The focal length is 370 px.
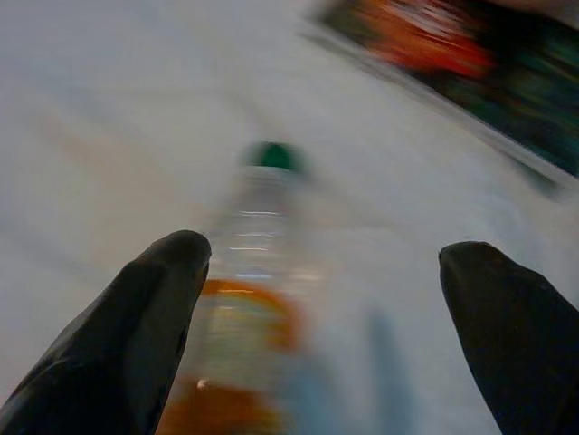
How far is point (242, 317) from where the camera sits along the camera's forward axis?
0.16m

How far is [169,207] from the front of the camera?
0.635 feet

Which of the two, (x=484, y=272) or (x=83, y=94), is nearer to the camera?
(x=484, y=272)

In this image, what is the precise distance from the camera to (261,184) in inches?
7.97

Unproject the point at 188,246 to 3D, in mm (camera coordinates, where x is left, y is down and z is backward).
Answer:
(26, 7, -93)

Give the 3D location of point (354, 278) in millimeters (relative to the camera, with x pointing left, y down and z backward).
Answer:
(-31, 31, -185)

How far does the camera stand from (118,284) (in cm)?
7.1

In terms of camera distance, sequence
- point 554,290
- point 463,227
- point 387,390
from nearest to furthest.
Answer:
point 554,290 → point 387,390 → point 463,227

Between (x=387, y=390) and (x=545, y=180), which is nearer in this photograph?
(x=387, y=390)

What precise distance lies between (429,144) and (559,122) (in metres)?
0.09

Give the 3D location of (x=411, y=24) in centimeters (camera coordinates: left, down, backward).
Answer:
(-8.3, -13.5, -25.7)

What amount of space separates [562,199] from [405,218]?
0.333 ft

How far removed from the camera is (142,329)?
0.06 meters

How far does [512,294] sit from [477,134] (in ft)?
0.60

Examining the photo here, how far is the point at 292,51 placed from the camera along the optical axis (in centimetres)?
24.9

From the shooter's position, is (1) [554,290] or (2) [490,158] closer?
(1) [554,290]

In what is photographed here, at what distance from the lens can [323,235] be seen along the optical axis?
0.19 m

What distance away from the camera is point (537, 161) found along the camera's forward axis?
22.2 cm

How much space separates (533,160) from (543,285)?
18.4 cm

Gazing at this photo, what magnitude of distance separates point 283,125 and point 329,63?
0.06m

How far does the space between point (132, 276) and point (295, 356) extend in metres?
0.11

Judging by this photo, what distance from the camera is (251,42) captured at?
0.25 meters

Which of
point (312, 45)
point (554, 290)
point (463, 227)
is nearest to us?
point (554, 290)
